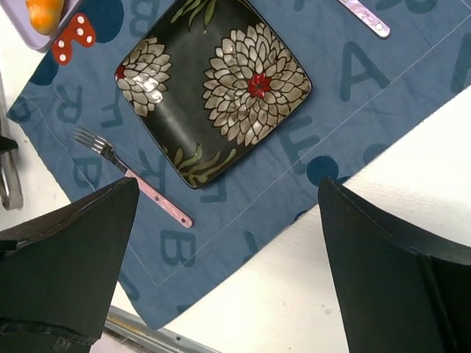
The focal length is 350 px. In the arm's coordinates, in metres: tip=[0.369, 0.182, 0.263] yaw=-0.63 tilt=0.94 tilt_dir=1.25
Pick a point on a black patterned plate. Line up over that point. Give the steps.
Black patterned plate: at (211, 80)
Where the gripper would land: (321, 162)
Error right in the image: about -0.130 m
Error up in the image: about 0.095 m
Image right, in the arm's axes = (cos(yaw), sin(yaw)) = (cos(-0.63), sin(-0.63)) = (0.808, -0.589)
Image up, in the arm's axes = (-sin(yaw), cos(yaw)) = (0.589, 0.808)
Move = error right * image right + error up * image up = -0.130 * (0.808, -0.589) + 0.095 * (0.589, 0.808) = (-0.049, 0.153) m
New position = tip + move = (0.369, 0.182) + (-0.049, 0.153) = (0.320, 0.335) m
Length of the move = sqrt((-0.049)^2 + 0.153^2) = 0.161 m
Lined up to begin with (within 0.02 m)? 0.161 >= 0.02, so no
